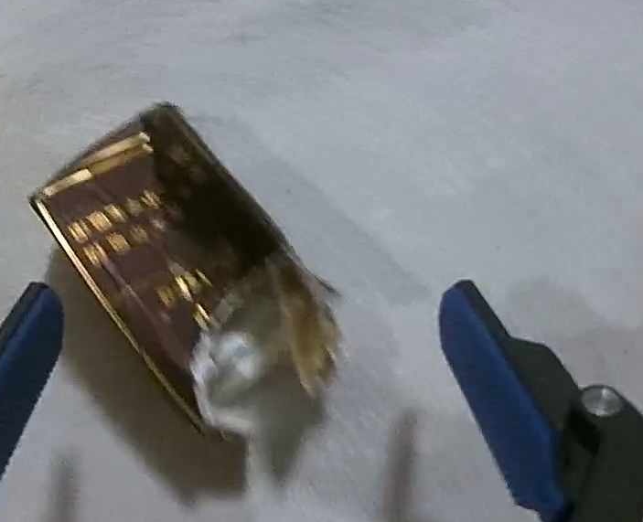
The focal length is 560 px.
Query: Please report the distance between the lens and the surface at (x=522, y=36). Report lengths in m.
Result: about 0.163 metres
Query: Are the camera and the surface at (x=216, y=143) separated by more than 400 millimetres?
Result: no
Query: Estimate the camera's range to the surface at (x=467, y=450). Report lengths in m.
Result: about 0.146 metres
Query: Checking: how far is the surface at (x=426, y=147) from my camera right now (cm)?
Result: about 15.9 centimetres
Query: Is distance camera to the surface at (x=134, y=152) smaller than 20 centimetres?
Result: yes
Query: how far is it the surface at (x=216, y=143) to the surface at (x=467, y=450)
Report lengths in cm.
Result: about 11.4 centimetres
